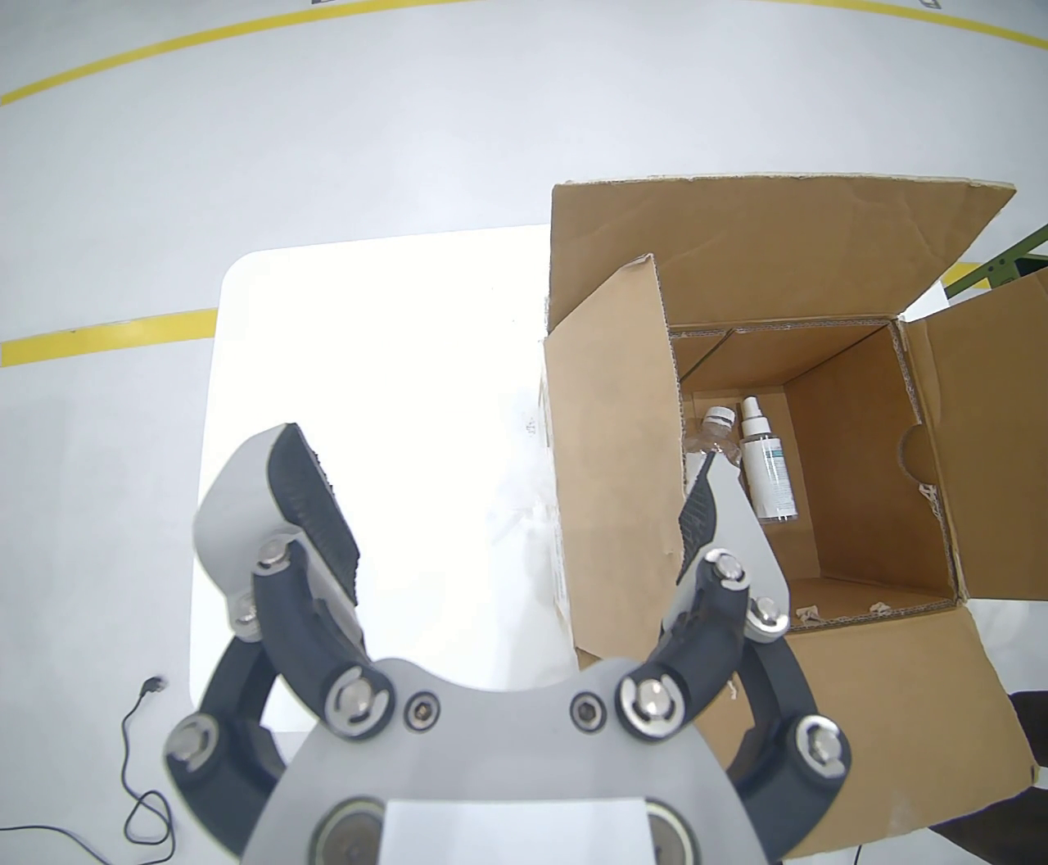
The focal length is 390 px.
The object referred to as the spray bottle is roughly 0.136 m long.
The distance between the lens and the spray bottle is 0.414 m.
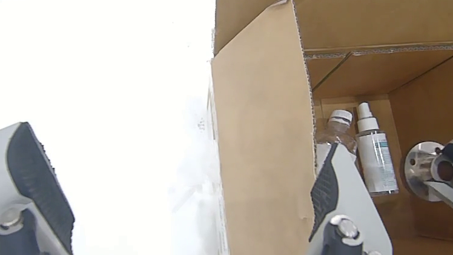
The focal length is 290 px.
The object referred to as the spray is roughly 0.135 m long.
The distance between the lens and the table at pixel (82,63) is 0.489 m.
